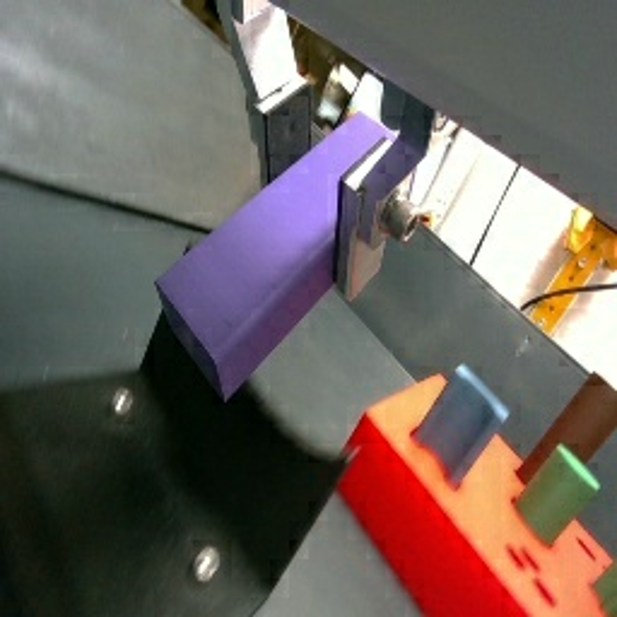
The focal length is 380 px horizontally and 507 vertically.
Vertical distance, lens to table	14.7 centimeters
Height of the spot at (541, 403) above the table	8.8 centimeters
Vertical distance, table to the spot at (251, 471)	3.5 centimeters
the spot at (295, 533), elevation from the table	3.6 centimeters
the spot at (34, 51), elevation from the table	6.3 centimeters
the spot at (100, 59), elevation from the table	7.8 centimeters
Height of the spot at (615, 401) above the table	14.3 centimeters
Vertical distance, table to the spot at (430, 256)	12.0 centimeters
